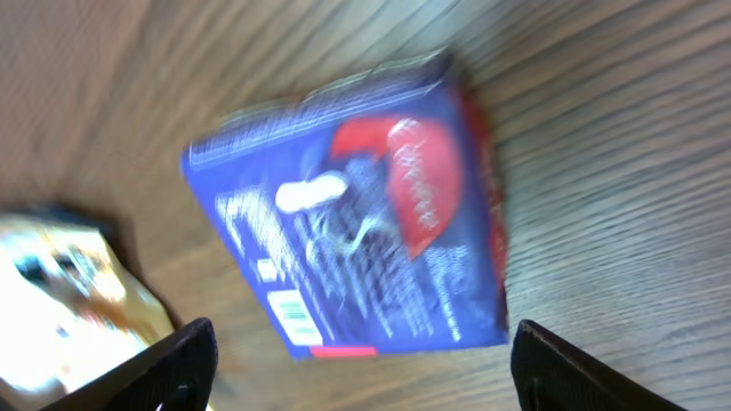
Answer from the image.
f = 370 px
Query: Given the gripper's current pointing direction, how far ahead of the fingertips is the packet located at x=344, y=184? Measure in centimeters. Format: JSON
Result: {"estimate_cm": 5.8}
